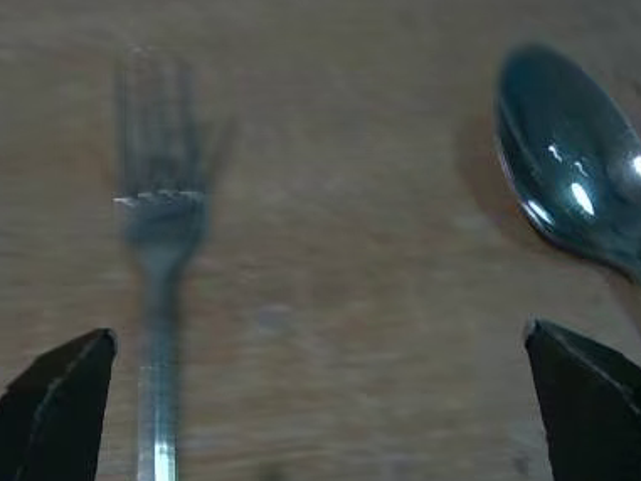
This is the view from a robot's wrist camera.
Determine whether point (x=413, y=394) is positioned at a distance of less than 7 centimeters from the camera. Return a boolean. false
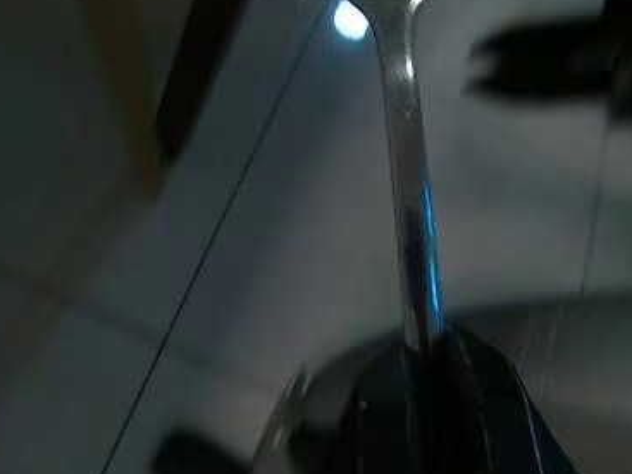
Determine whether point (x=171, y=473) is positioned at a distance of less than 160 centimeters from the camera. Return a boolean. true
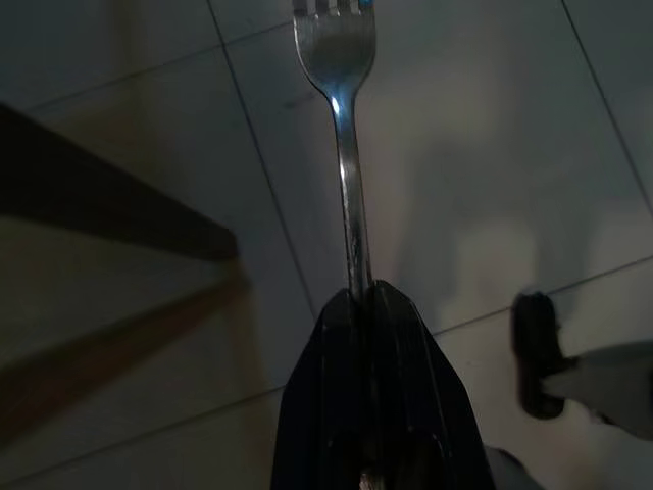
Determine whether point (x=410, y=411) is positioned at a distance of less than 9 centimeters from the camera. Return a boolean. true
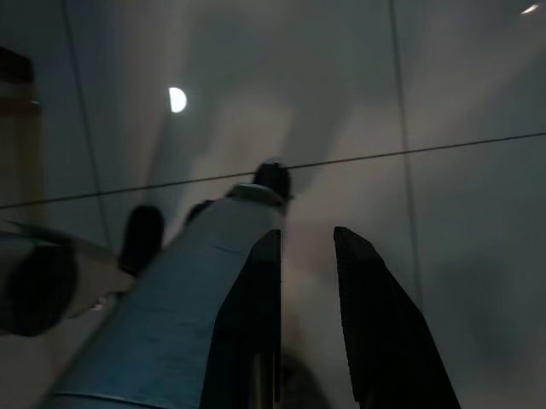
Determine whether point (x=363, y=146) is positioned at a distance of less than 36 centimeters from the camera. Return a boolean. false
